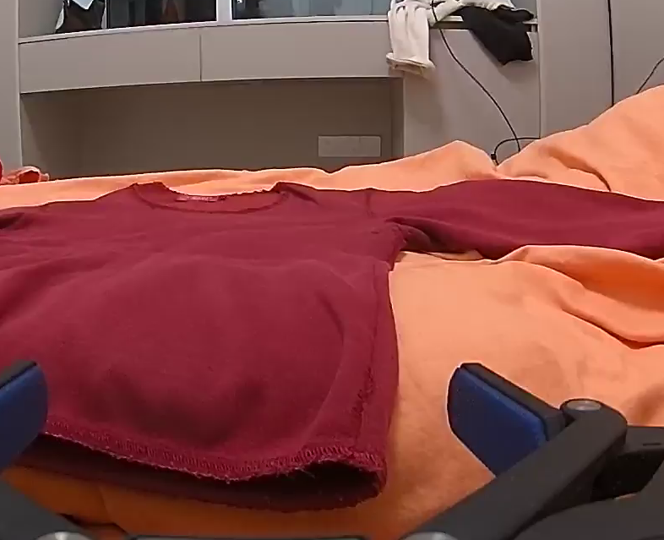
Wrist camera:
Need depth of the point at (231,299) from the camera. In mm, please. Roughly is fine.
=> 280 mm
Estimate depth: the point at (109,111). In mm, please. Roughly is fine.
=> 2448 mm
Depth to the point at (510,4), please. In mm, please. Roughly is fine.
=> 1963 mm
